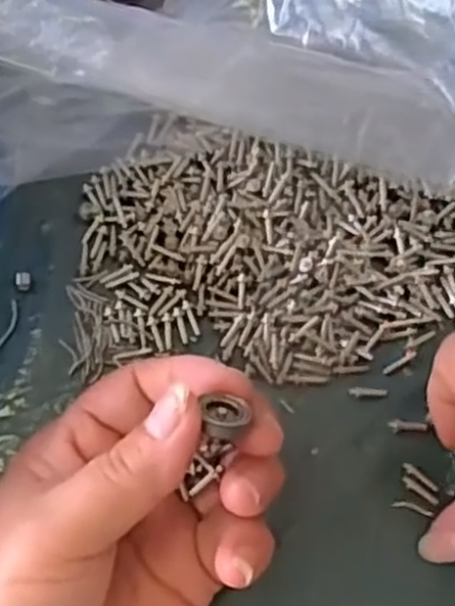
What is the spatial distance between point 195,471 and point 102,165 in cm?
14.5

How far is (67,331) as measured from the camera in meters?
0.31

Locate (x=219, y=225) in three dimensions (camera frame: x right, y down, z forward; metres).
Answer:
(-0.004, -0.032, 0.324)

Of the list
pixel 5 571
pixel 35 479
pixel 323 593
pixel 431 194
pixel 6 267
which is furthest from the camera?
pixel 431 194

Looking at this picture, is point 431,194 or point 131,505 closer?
point 131,505

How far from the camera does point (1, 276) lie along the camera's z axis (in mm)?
308

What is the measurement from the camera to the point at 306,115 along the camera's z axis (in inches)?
13.50

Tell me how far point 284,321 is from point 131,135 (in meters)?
0.11

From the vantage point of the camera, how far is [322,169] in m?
0.34

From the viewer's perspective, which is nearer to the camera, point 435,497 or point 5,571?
point 5,571

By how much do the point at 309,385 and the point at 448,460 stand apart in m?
0.06

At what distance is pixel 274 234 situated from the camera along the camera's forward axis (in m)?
0.33

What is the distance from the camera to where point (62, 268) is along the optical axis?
320mm

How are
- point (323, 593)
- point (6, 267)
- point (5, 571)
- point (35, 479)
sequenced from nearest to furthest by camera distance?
point (5, 571)
point (35, 479)
point (323, 593)
point (6, 267)

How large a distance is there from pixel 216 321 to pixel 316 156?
0.286 feet

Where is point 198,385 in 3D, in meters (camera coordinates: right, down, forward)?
(-0.009, 0.026, 0.248)

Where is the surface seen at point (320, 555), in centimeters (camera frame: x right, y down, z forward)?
(3.3, 9.0, 28.4)

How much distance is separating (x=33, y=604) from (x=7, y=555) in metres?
0.02

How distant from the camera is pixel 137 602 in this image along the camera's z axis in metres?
0.24

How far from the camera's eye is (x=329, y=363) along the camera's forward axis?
0.31m

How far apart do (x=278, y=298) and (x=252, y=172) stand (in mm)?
58

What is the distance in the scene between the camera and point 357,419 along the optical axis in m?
0.31

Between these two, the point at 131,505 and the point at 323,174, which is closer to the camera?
the point at 131,505
